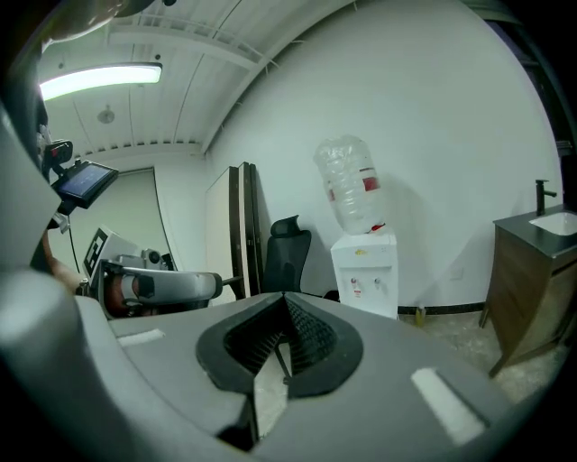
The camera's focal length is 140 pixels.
Q1. Range to the surface at [369, 194]?
A1. It's roughly 0.52 meters from the lens.

Q2. Need depth of the surface at [301, 109] from the camera.
A2. Around 0.98 meters.

Q3. Tell me the distance between the camera and the surface at [280, 207].
A3. About 1.40 meters from the camera.

Q4. how far away is the surface at [176, 235] from the camera in this shot
A4. Somewhere near 1.85 meters.

Q5. More than 5 meters between the camera and the surface at [194, 212]?
A5. no

Q6. Estimate the camera's range to the surface at [358, 198].
A6. About 0.54 meters from the camera.

